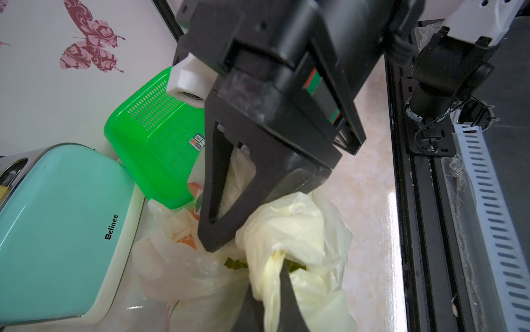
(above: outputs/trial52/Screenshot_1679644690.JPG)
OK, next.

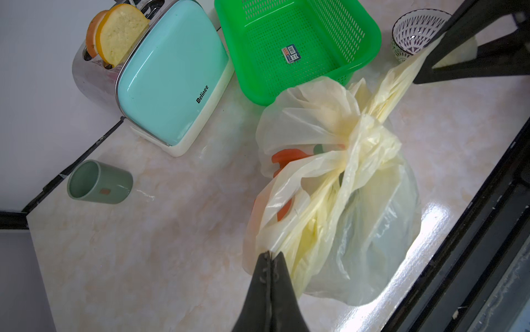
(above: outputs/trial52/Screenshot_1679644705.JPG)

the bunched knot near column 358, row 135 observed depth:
0.114 meters
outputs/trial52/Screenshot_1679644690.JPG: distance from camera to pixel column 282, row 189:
0.081 meters
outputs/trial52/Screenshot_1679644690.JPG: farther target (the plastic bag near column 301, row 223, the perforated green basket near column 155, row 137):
the perforated green basket
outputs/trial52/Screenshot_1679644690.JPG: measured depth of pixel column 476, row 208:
0.286 meters
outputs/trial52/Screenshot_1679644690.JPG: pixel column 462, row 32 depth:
0.242 meters
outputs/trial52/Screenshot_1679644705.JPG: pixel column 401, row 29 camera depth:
0.389 meters
